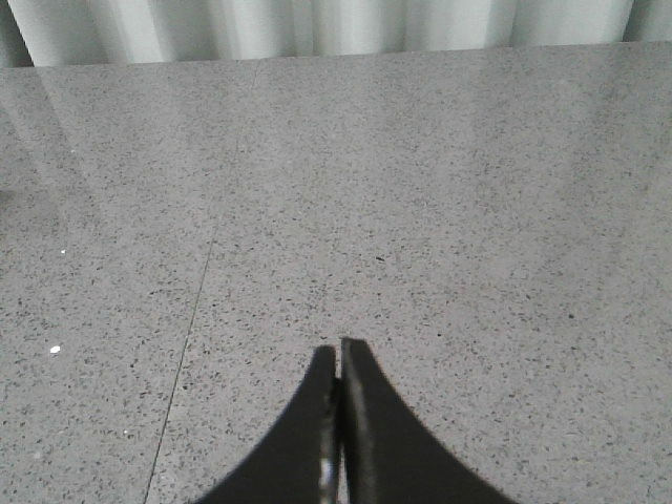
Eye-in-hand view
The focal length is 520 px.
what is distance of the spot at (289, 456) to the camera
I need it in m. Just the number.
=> 0.072
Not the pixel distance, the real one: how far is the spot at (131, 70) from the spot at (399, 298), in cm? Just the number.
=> 46.3
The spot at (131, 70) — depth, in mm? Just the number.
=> 618
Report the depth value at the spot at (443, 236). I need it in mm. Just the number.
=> 383
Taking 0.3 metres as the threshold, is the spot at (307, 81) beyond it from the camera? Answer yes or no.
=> yes
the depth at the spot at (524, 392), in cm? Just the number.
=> 28.6
